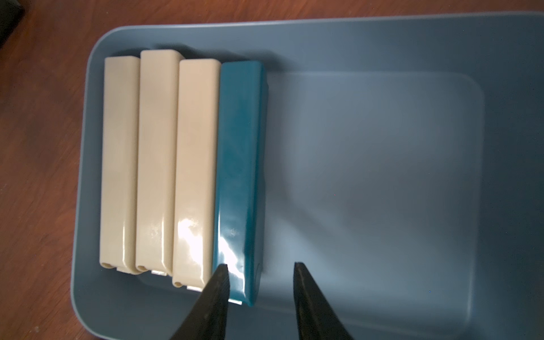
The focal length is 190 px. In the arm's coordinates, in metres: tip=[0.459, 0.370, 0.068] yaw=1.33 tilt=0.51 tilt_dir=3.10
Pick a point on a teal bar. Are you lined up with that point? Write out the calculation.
Teal bar: pixel (239, 164)
Spot straight below the gripper: (274, 241)
Gap right in the image ≈ -0.018 m
Gap up in the image ≈ 0.053 m
Image right, in the arm's axes = (cos(yaw), sin(yaw)) = (cos(1.33), sin(1.33)) = (0.238, 0.971)
Image up, in the arm's axes = (-sin(yaw), cos(yaw)) = (-0.971, 0.238)
Move = gap right × image right + gap up × image up = -0.018 × (0.238, 0.971) + 0.053 × (-0.971, 0.238) = (-0.056, -0.005) m
New position = tip + move = (0.459, 0.370) + (-0.056, -0.005) = (0.403, 0.365) m
Length of the move = √((-0.056)² + (-0.005)²) = 0.056 m
Lined up (within 0.02 m)? 0.056 ≥ 0.02, so no
